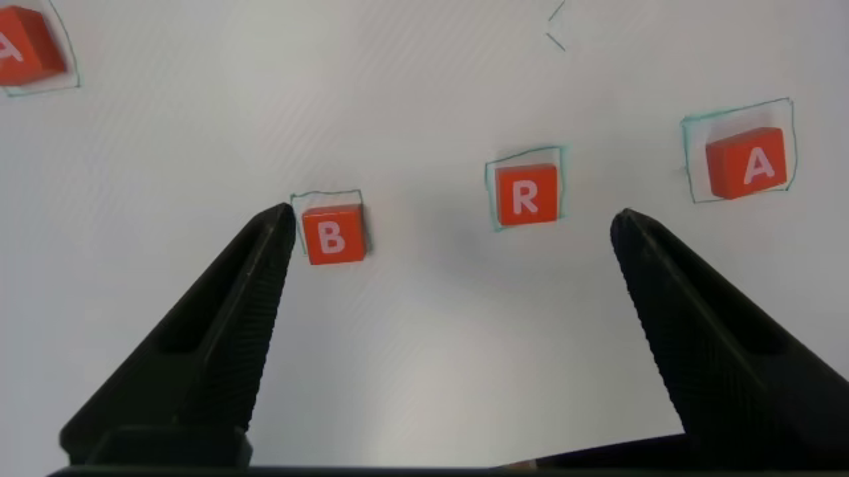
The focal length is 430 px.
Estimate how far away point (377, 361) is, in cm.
26.9
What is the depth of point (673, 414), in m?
0.278
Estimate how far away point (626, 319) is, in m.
0.258
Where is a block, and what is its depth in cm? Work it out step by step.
Pixel: (747, 164)
Edge pixels: (740, 134), (754, 192)
Apparent span = sqrt((754 - 740)**2 + (192 - 134)**2) = 60 px
Physical span ~ 3.1 cm
Distance from the camera = focal length * physical span / apparent span = 430 * 3.1 / 60 = 22.2 cm
